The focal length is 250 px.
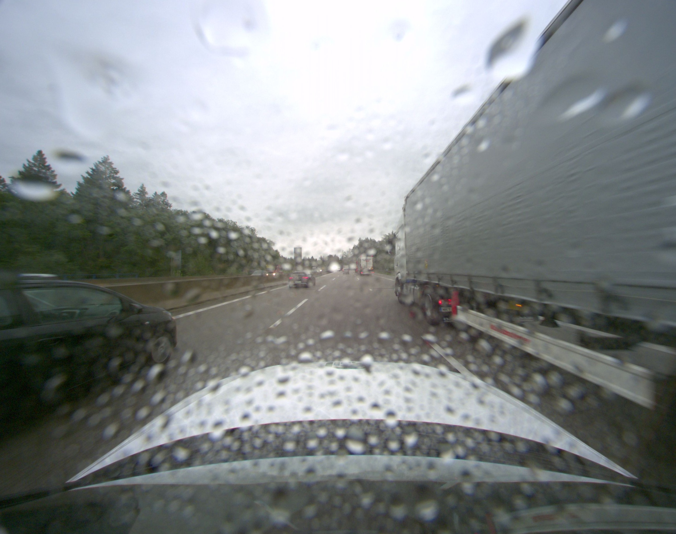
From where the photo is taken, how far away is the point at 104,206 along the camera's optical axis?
5886 centimetres

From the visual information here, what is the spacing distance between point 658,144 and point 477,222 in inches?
94.3

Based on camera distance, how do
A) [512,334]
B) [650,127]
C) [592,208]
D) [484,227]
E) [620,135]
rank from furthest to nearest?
[484,227] > [512,334] > [592,208] > [620,135] > [650,127]

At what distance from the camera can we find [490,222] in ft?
12.2

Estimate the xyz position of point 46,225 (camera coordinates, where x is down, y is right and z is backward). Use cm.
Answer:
(-733, -5560, -4749)

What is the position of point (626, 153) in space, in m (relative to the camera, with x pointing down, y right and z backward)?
(-0.85, 2.17, -1.94)

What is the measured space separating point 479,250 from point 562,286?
150 centimetres

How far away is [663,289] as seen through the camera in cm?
162

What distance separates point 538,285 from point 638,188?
3.58 ft

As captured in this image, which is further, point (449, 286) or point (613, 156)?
point (449, 286)

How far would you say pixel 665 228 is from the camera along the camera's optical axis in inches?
63.0

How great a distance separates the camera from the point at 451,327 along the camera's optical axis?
17.7ft

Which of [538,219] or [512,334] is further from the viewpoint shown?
[512,334]

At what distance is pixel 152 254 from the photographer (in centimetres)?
5896

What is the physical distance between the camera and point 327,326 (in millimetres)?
6575

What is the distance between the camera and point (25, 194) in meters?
42.6

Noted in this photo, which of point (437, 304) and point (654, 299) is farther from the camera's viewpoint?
point (437, 304)

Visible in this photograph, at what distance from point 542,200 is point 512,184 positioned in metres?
0.68

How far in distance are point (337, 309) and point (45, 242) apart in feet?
217

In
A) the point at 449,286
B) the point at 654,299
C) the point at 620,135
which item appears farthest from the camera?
the point at 449,286

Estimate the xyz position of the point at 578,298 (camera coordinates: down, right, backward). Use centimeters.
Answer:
(27, 200, -215)

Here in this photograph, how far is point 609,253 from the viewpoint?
2.04 meters

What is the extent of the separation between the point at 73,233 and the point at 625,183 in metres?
70.8
